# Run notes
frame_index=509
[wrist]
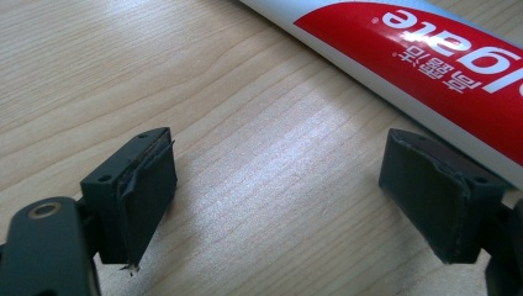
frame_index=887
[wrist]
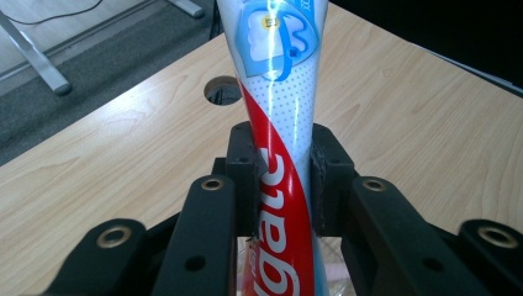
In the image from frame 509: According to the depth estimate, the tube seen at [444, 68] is 91 mm from the camera.
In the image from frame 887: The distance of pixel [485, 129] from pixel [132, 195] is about 389 mm.
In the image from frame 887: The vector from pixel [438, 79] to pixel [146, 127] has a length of 367 mm.
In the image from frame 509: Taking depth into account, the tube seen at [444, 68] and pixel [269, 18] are 80 mm apart.
